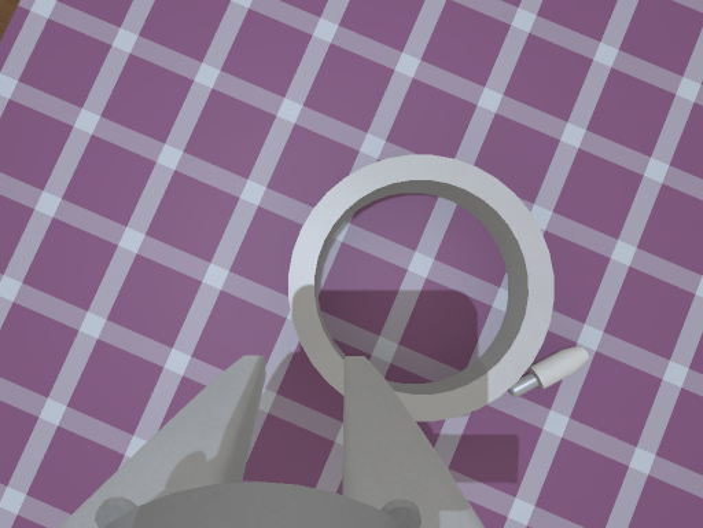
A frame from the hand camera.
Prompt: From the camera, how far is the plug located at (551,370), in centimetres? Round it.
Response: 21 cm

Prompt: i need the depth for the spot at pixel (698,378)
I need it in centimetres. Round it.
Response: 22 cm

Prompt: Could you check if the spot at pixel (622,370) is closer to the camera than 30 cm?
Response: Yes

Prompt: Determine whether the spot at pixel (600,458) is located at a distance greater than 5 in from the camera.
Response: Yes

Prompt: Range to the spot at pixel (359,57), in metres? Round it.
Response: 0.22 m

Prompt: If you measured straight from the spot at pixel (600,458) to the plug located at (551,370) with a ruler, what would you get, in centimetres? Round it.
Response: 4 cm

